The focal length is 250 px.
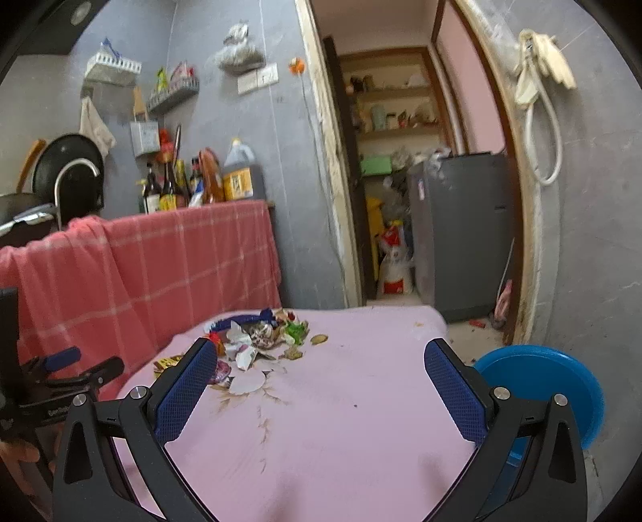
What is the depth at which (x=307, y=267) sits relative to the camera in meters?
0.879

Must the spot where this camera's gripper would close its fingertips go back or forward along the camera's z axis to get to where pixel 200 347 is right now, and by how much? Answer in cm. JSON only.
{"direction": "back", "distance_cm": 3.6}

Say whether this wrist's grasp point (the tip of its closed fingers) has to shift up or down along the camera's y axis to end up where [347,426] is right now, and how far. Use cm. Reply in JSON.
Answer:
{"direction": "down", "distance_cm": 10.7}

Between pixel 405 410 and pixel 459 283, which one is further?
pixel 459 283

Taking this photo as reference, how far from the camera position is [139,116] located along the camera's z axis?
2.204 feet

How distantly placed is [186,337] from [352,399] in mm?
328

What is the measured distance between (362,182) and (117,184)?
141.3 cm

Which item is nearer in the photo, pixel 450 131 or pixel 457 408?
pixel 457 408

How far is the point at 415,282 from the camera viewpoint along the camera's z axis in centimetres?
165.6

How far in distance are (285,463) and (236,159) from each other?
0.854 meters

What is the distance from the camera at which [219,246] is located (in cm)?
54.7

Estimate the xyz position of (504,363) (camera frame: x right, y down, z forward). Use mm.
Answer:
(334, 171, 326)

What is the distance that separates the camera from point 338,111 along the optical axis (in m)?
0.814

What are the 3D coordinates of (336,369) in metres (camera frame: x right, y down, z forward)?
(0.021, 0.121, 0.278)

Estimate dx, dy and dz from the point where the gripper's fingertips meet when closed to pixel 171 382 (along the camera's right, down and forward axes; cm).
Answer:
(-5.4, 0.5, -5.9)

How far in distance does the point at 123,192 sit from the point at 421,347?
41.90 inches

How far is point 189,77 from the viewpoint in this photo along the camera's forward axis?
0.706 m

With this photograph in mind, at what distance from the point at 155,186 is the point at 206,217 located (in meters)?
0.487

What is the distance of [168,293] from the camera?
0.407 meters

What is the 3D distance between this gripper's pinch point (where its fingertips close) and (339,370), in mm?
171

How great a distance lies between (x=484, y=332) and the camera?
101.0cm

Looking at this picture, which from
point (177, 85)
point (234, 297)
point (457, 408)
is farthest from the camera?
point (177, 85)

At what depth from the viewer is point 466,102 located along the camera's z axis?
1205 mm

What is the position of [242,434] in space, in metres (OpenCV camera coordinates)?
(-0.072, 0.159, 0.188)

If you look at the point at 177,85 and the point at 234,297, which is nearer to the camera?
the point at 234,297

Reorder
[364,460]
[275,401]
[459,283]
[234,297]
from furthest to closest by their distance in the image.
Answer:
[459,283]
[234,297]
[275,401]
[364,460]

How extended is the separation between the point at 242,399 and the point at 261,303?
0.493 m
